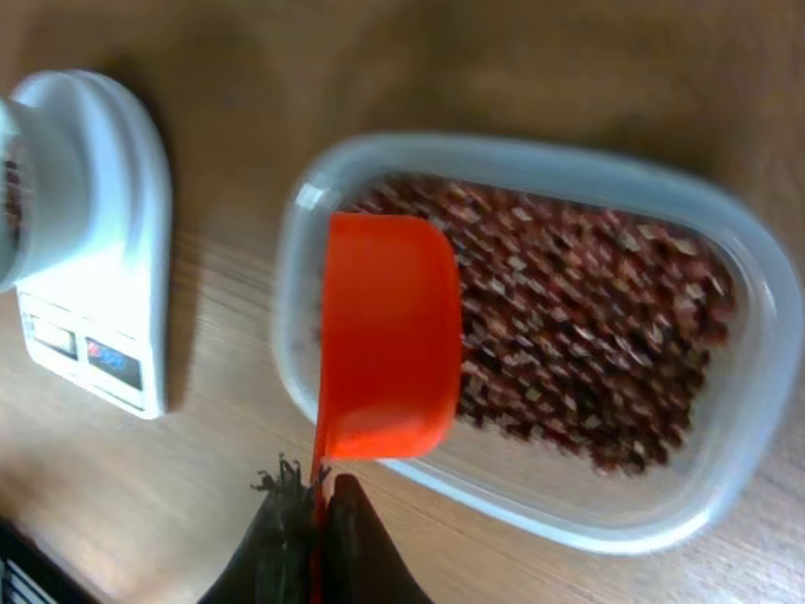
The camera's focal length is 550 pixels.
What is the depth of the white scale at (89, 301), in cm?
37.9
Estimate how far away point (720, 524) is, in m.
0.212
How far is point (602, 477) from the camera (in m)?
0.187
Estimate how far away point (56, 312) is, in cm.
40.5
